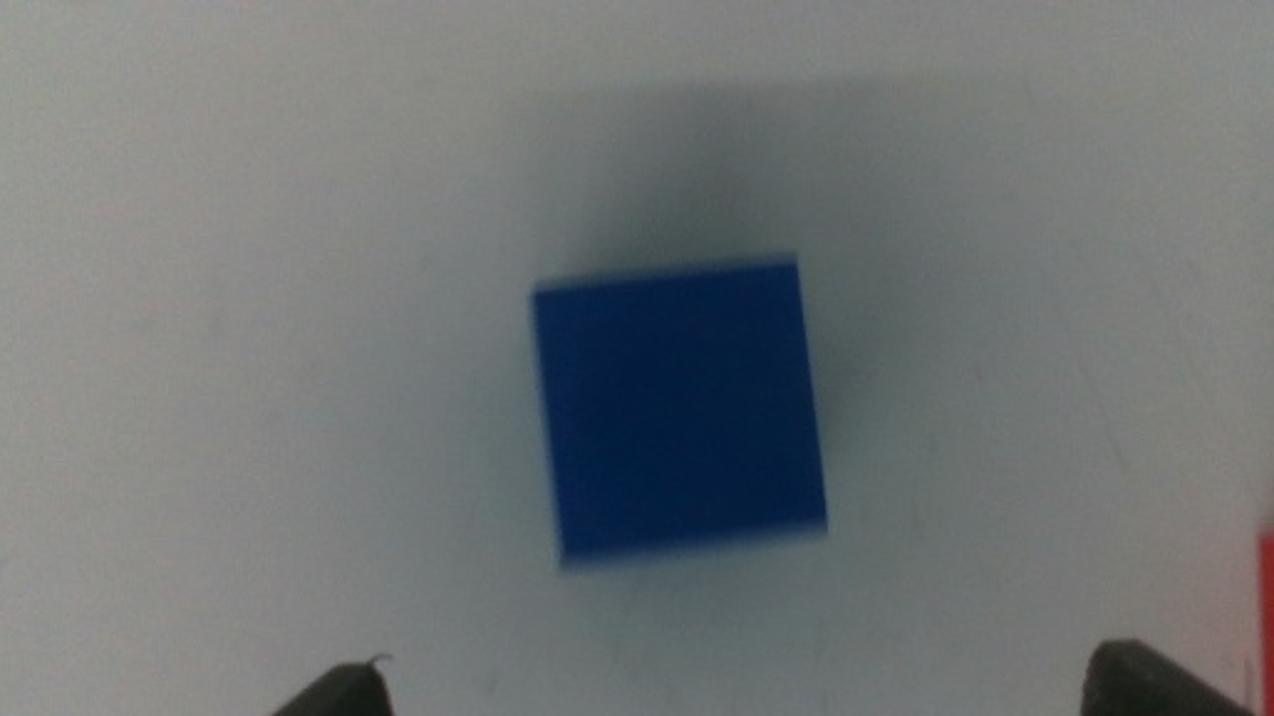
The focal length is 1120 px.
The true width of the blue cube near x=677, y=410 is 4.9 cm.
